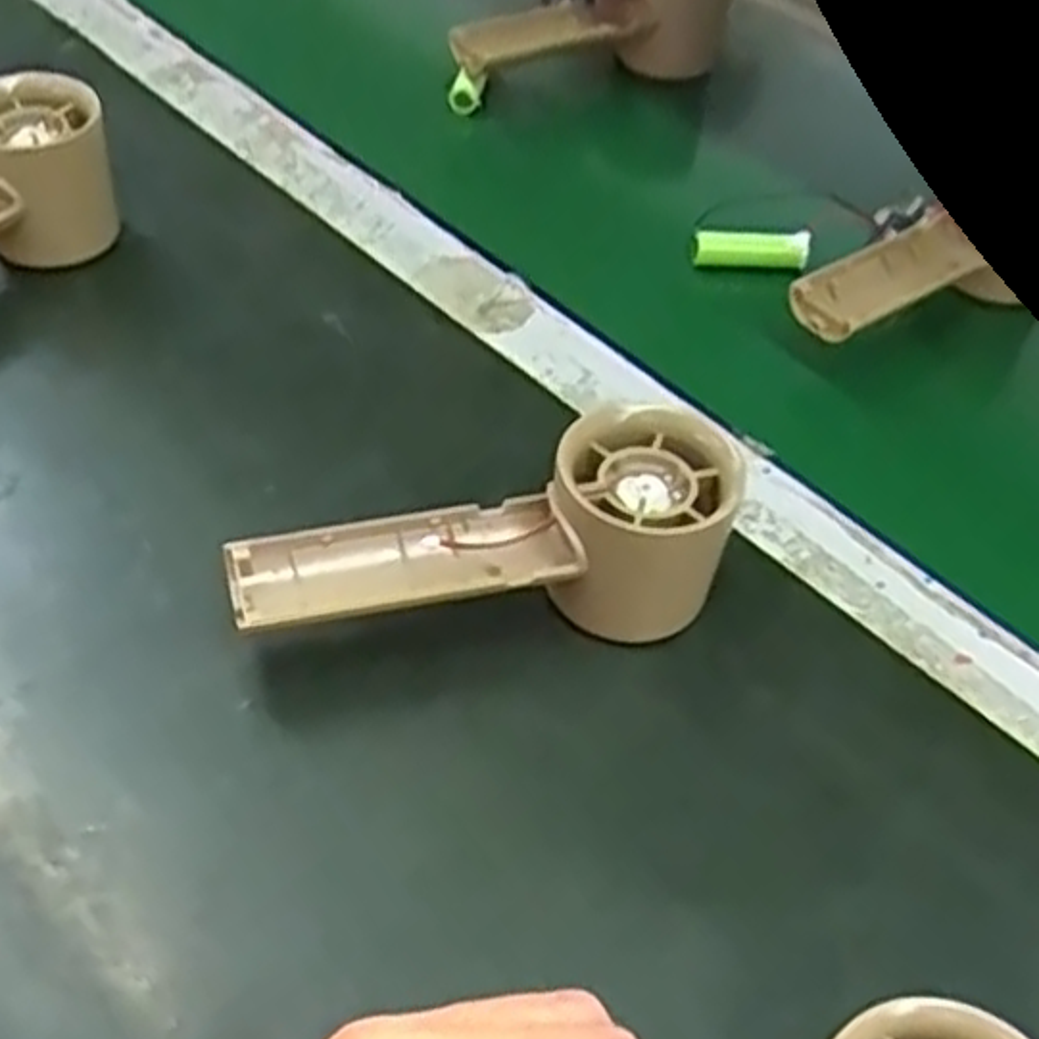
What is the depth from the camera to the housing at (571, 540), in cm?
36.8
